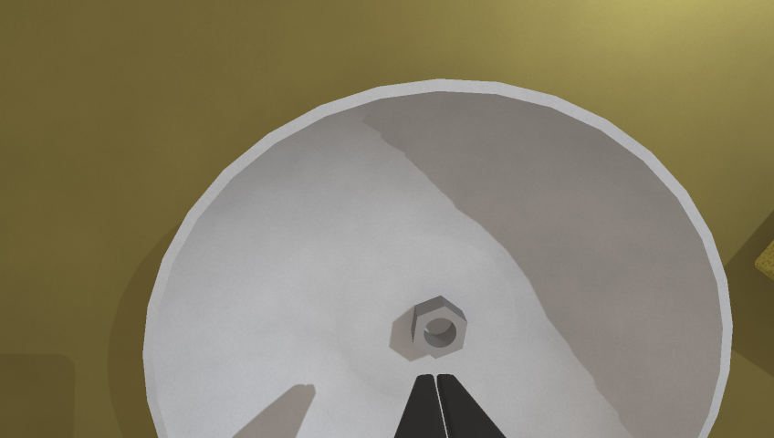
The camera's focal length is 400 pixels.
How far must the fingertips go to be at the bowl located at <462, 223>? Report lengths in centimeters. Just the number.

6.3

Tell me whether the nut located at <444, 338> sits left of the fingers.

nope

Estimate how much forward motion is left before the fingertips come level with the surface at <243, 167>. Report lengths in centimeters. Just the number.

1.3

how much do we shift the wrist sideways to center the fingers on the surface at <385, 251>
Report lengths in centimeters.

left: 1.3

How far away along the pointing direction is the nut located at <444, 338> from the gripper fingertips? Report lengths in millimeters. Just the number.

49

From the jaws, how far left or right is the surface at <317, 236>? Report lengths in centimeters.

left: 3.8

